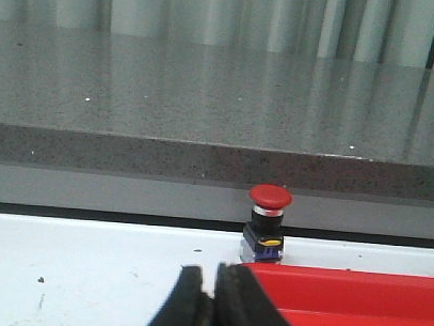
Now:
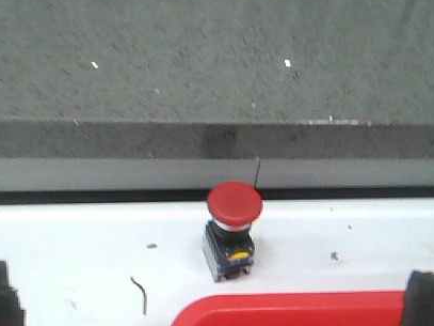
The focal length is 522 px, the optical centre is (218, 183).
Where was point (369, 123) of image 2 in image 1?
[370, 159]
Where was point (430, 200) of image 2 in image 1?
[426, 246]
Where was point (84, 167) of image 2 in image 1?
[150, 188]
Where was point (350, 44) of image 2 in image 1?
[353, 130]
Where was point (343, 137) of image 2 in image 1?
[352, 172]
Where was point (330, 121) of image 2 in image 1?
[341, 157]
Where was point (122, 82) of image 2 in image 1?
[185, 129]
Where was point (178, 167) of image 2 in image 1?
[222, 194]
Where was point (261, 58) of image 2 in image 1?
[287, 129]
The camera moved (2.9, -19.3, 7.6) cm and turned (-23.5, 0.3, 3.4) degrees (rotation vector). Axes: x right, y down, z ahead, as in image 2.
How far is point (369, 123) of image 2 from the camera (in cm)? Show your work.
In image 1: (370, 159)
Lens distortion: small
With the camera's turn undone = (370, 159) rotated by (23.5, -0.3, -3.4) degrees = (376, -83)
Shift in y = -83 - 123 = -206 px
Pixels from centre = -83 - 183 = -266 px
Depth = (focal length * move down - pixels from centre * move ahead) / shift = (522 * (-19.3) - (-266) * 7.6) / (-206) = (-10074.6 - (-2021.6)) / (-206) = -8053 / (-206) = 39.1 cm
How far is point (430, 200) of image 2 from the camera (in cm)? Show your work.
In image 1: (426, 246)
Lens distortion: small
With the camera's turn undone = (426, 246) rotated by (23.5, -0.3, -3.4) degrees = (428, 14)
Shift in y = 14 - 200 = -186 px
Pixels from centre = 14 - 183 = -169 px
Depth = (focal length * move down - pixels from centre * move ahead) / shift = (522 * (-19.3) - (-169) * 7.6) / (-186) = (-10074.6 - (-1284.4)) / (-186) = -8790.2 / (-186) = 47.3 cm
